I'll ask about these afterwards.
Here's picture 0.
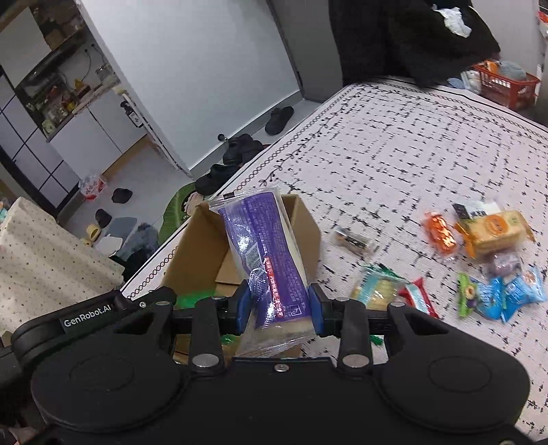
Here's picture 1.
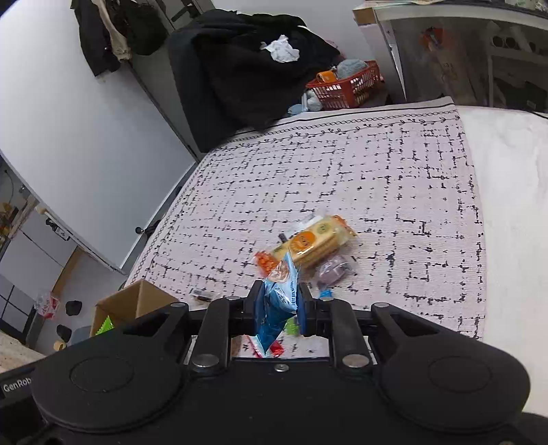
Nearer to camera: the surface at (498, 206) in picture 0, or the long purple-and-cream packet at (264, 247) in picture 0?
The long purple-and-cream packet at (264, 247) in picture 0.
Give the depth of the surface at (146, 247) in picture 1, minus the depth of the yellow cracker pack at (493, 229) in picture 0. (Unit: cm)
32.4 cm.
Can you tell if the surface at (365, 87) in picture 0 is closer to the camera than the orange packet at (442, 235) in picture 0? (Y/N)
N.
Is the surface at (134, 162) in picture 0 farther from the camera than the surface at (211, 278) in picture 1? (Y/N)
Y.
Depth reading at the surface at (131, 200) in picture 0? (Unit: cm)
150.4 cm.
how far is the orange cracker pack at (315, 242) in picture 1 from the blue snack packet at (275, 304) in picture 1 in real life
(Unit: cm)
14.9 cm.
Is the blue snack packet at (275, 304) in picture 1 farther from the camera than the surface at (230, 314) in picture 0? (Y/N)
Y.
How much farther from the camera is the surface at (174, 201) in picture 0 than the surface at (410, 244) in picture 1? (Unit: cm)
103.0 cm.
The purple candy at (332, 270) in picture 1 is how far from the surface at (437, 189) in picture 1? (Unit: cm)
18.1 cm.
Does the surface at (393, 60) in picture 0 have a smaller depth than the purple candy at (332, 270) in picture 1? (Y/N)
N.
